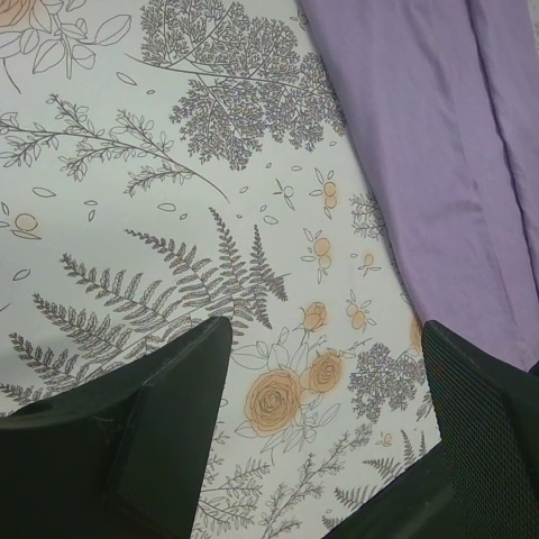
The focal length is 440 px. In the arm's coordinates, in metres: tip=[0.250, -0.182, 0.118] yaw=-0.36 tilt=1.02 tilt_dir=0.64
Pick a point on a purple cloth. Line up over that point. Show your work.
Purple cloth: at (437, 79)
Spot straight below the gripper: (193, 297)
Gap right in the image ≈ 0.193 m
Gap up in the image ≈ 0.153 m
Image right, in the arm's axes = (cos(yaw), sin(yaw)) = (cos(-0.36), sin(-0.36)) = (0.936, -0.352)
Image up, in the arm's axes = (-sin(yaw), cos(yaw)) = (0.352, 0.936)
Move = gap right * image right + gap up * image up = 0.193 * (0.936, -0.352) + 0.153 * (0.352, 0.936) = (0.235, 0.075) m
Target = tip + move = (0.250, -0.182) + (0.235, 0.075) = (0.485, -0.107) m
Length of the move = sqrt(0.235^2 + 0.075^2) = 0.247 m
Lined up before moving (within 0.02 m)? 0.247 >= 0.02, so no
